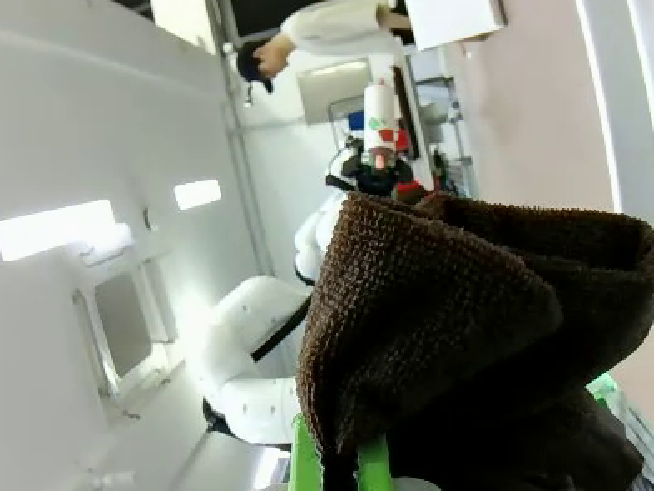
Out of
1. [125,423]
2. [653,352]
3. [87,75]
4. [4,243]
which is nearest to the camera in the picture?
[653,352]

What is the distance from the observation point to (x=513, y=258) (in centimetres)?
11.4

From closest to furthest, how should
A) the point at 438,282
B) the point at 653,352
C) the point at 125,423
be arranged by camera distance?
the point at 438,282 → the point at 653,352 → the point at 125,423

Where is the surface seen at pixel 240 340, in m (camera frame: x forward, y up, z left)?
(1.158, -0.183, 0.168)

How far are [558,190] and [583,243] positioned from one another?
45.5 centimetres

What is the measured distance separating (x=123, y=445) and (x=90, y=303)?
76.3cm

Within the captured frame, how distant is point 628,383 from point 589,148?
18.5 cm

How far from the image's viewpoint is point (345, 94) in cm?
635.9

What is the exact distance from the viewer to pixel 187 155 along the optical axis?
190.45 inches

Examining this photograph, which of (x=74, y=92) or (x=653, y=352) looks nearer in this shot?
(x=653, y=352)

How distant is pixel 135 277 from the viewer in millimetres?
3553

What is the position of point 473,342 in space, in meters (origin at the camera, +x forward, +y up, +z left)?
(0.115, -0.019, -0.029)

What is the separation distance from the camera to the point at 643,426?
73.3 cm

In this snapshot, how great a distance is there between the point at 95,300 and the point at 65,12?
1.783 m

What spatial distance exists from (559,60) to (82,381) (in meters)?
2.817

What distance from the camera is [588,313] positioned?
11.9 centimetres

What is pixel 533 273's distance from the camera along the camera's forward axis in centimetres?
11.4

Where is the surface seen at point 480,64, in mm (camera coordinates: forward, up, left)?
(795, 250, -211)

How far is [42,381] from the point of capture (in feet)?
8.081

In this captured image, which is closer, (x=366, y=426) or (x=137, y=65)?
(x=366, y=426)

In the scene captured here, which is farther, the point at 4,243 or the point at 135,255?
the point at 135,255

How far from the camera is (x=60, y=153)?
3042mm

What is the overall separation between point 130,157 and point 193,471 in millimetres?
2076
